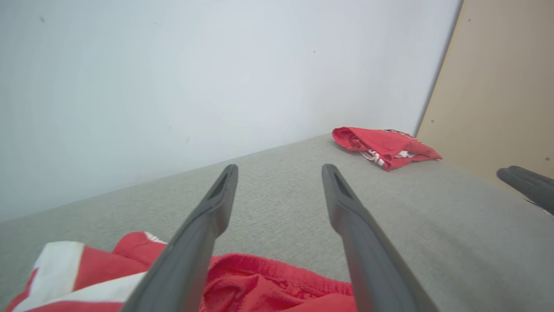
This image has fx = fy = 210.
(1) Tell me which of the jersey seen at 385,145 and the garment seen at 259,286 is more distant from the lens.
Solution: That would be the jersey.
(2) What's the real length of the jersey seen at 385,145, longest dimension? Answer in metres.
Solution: I'd say 0.207 m.
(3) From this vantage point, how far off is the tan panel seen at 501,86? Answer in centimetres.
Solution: It's about 82.8 cm away.
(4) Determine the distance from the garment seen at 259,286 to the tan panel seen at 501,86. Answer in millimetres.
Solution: Roughly 1238 mm.
